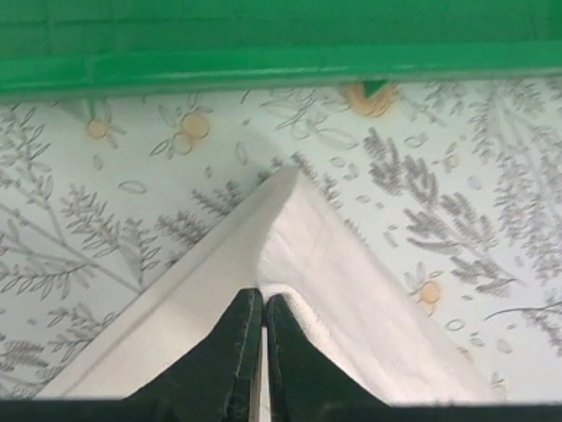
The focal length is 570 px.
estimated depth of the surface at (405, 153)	28.4 cm.
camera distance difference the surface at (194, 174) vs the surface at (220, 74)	5.6 cm.
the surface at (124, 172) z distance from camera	24.5 cm.
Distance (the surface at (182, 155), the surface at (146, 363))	9.2 cm.
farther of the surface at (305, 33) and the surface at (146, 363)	The surface at (305, 33).
